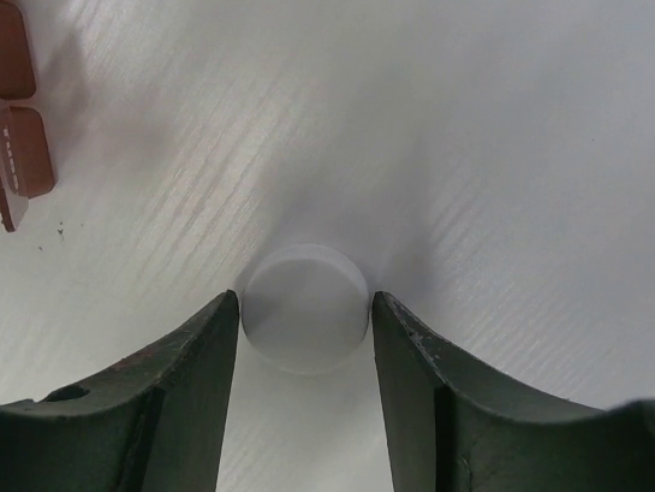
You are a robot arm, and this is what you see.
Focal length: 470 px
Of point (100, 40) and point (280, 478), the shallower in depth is point (100, 40).
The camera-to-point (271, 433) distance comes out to 0.166 metres.
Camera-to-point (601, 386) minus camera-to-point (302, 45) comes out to 0.026 metres.
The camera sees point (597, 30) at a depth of 0.127 metres.
